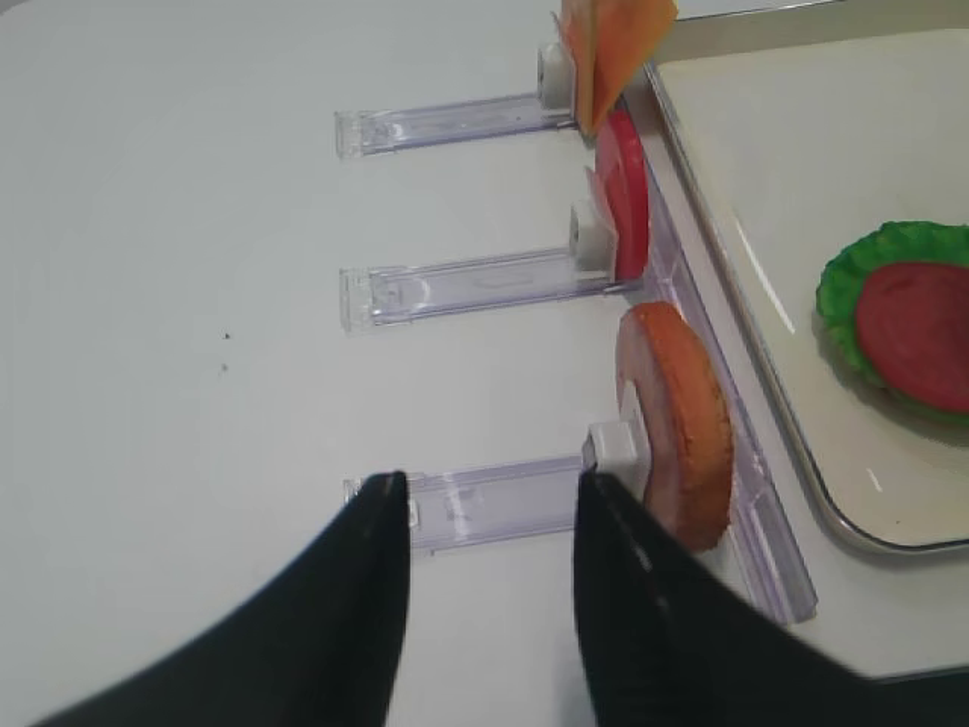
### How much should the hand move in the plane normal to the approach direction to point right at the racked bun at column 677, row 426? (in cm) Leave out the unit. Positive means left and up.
-6.3, -4.9

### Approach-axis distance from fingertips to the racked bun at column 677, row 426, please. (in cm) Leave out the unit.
11.4

